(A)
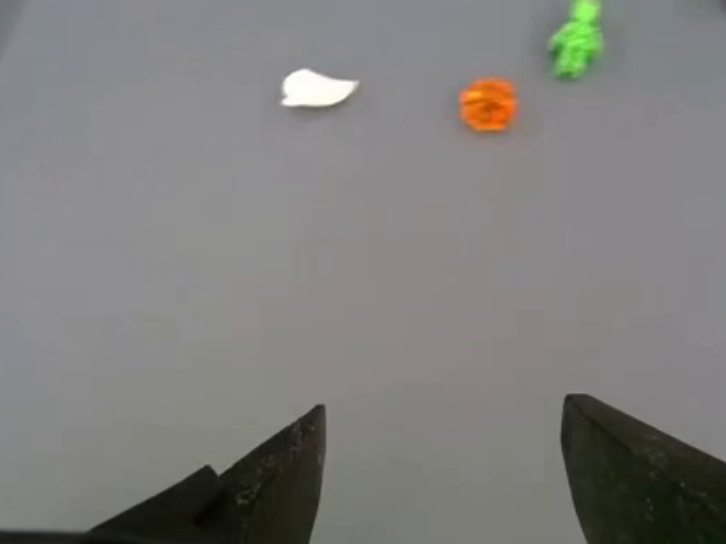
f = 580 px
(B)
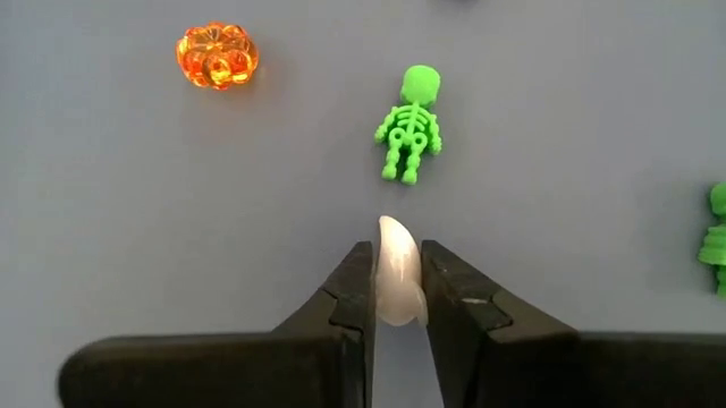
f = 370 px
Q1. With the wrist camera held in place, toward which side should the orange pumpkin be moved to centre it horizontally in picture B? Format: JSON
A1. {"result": "right"}

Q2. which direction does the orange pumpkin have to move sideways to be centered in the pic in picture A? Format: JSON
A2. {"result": "left"}

